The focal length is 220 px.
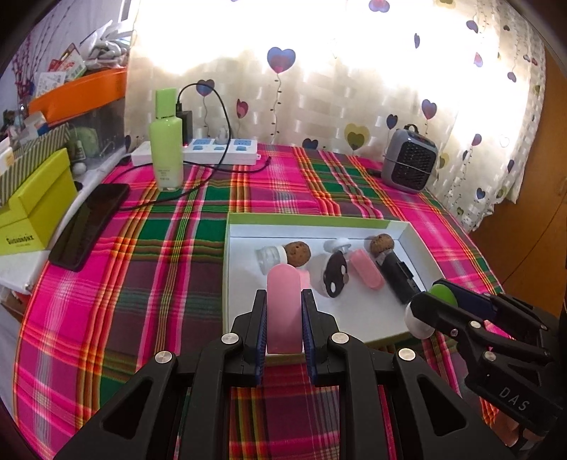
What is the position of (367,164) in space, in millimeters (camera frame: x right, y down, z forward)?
(210, -190, 493)

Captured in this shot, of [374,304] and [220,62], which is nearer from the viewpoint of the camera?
[374,304]

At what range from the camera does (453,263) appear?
27.9 centimetres

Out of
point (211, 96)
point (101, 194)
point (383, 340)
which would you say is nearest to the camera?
point (383, 340)

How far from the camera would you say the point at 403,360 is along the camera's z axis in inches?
2.39

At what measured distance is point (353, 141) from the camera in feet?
1.728

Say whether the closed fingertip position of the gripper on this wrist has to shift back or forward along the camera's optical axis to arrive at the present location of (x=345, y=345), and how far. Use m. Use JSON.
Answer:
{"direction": "back", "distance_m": 0.057}

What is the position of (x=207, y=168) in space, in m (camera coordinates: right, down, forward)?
(-0.133, -0.127, 0.354)

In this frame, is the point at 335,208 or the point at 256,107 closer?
the point at 335,208

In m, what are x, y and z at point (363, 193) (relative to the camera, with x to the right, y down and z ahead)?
(0.147, -0.087, 0.376)

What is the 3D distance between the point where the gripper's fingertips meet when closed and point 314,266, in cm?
10.7

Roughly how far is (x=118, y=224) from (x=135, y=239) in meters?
0.045

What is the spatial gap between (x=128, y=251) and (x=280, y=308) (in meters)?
0.202

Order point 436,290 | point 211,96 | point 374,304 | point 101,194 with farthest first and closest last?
point 211,96, point 101,194, point 374,304, point 436,290

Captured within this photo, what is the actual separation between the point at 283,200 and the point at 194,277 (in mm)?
171

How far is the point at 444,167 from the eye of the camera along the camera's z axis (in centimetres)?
57.0

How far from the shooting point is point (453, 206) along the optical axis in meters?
0.744

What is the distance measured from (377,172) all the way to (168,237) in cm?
45.1

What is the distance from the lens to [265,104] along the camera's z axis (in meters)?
0.433

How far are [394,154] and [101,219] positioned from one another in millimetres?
511

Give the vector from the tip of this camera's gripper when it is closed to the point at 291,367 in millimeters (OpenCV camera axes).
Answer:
(7, 67, 23)

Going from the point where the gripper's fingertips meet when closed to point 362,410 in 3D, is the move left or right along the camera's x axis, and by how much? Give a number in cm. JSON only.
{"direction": "right", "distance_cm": 2.2}

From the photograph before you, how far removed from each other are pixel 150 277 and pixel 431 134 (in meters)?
0.755

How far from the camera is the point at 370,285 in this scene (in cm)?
20.9

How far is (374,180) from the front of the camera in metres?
0.435

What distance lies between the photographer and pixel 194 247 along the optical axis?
223mm

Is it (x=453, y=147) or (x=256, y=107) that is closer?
(x=256, y=107)
